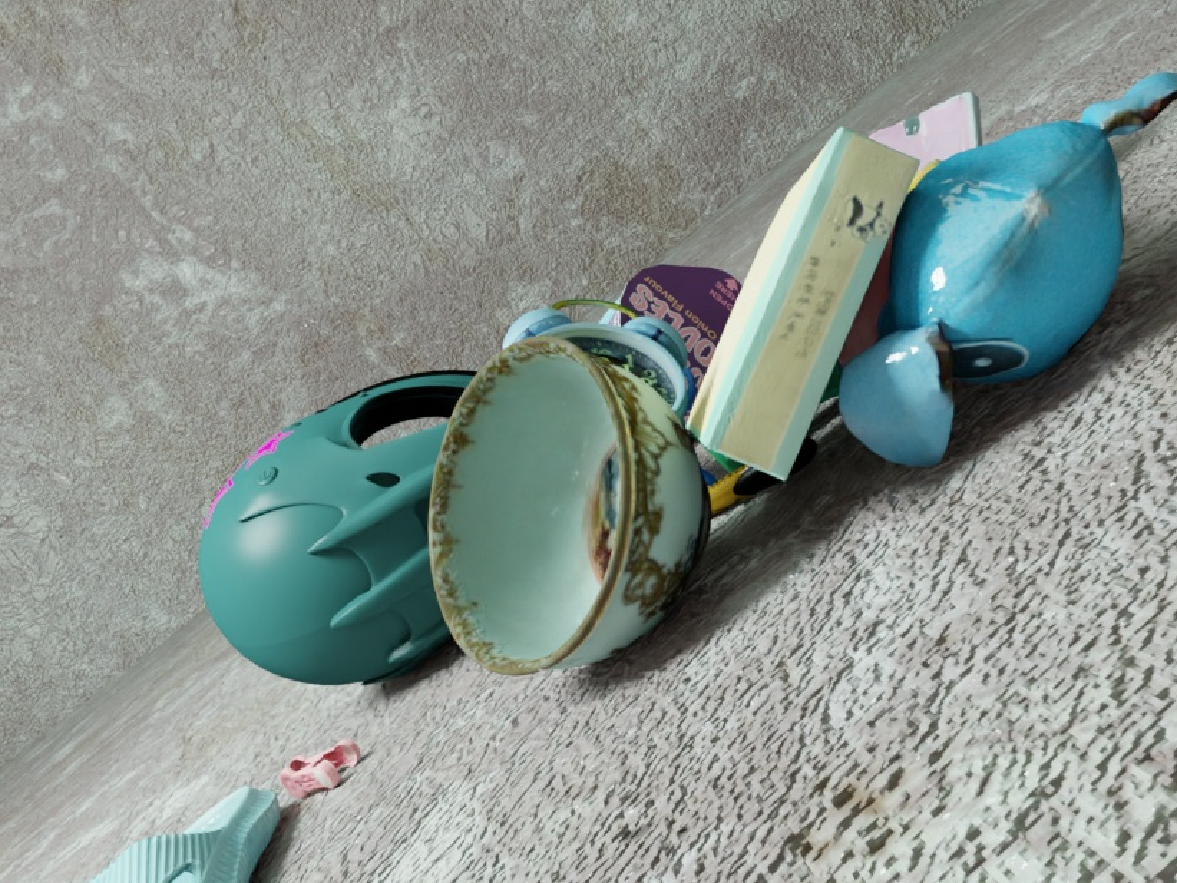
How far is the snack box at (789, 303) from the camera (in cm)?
62.2
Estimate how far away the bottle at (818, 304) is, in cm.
74.6
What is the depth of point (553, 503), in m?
0.594
